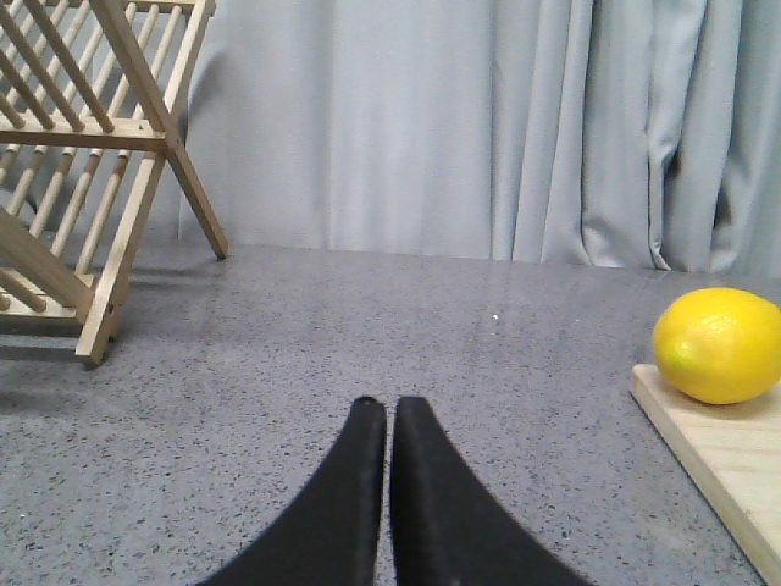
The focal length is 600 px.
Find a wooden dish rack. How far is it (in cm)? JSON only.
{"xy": [93, 54], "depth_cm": 57.0}
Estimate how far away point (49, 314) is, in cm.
38.2
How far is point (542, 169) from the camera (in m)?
0.685
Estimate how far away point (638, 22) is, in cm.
62.4
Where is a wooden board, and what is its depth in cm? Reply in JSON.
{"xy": [725, 444], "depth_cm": 30.9}
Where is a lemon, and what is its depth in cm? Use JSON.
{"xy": [716, 338], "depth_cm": 32.3}
